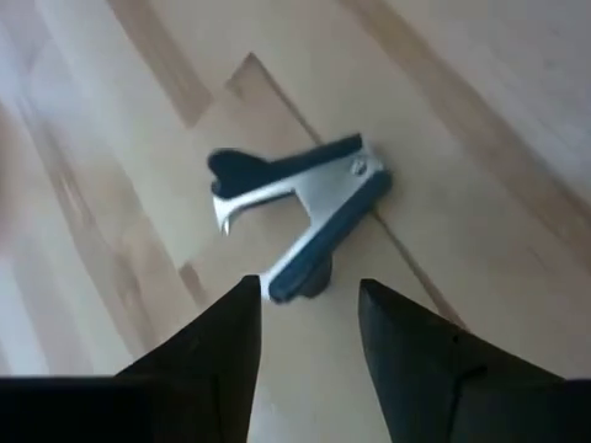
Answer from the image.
<question>Does the TCP fall short of the staple remover @ (x=335, y=187) after 2 cm along its heading? Return a boolean.</question>
<answer>true</answer>
<question>The staple remover @ (x=335, y=187) — left of the gripper or not? Return a boolean.</question>
<answer>false</answer>
